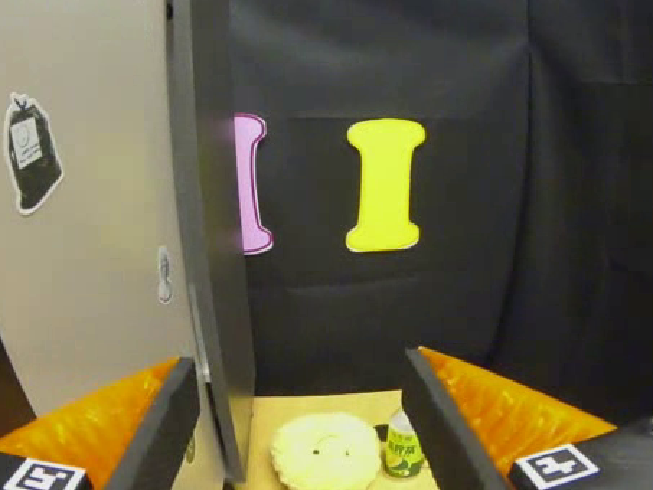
Is the spot at (x=431, y=306) farther from the camera than the round yellow toy at (x=326, y=457)?
A: Yes
B: No
A
The spot at (x=431, y=306) and the round yellow toy at (x=326, y=457): distance?
A: 530 mm
B: 187 mm
C: 264 mm
D: 374 mm
A
what depth is the spot at (x=349, y=378) at
A: 1102 mm
B: 1891 mm
C: 3244 mm
A
